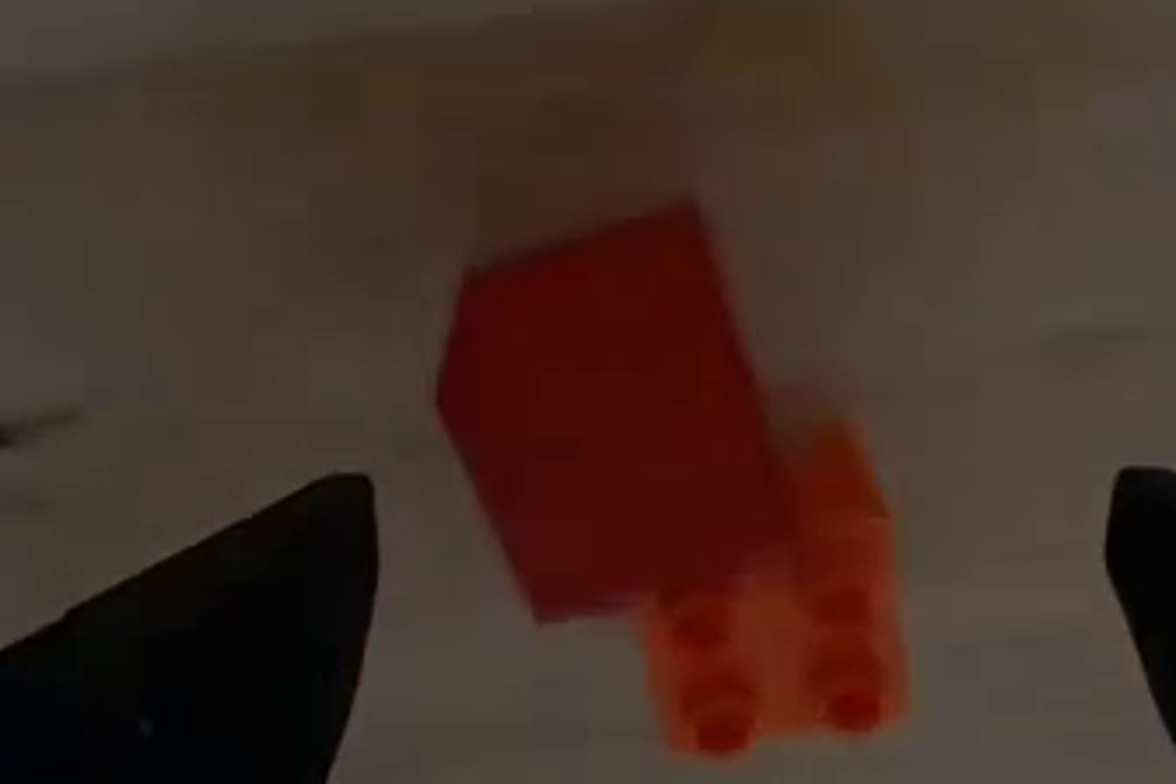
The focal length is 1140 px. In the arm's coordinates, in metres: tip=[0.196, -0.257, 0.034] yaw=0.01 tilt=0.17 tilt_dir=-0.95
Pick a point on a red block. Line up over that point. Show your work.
Red block: at (600, 393)
Spot straight below the gripper: (741, 461)
Error right in the picture ≈ -0.015 m
Error up in the picture ≈ 0.007 m
Picture right, in the arm's axes = (cos(yaw), sin(yaw)) = (cos(0.01), sin(0.01)) = (1.000, 0.010)
Picture up, in the arm's axes = (-sin(yaw), cos(yaw)) = (-0.010, 1.000)
Move = error right × picture right + error up × picture up = -0.015 × (1.000, 0.010) + 0.007 × (-0.010, 1.000) = (-0.015, 0.007) m
Goal = tip + move = (0.196, -0.257) + (-0.015, 0.007) = (0.181, -0.250) m
Distance to move = √((-0.015)² + 0.007²) = 0.017 m
Lined up before the move (within 0.02 m)? 0.017 < 0.02, so yes
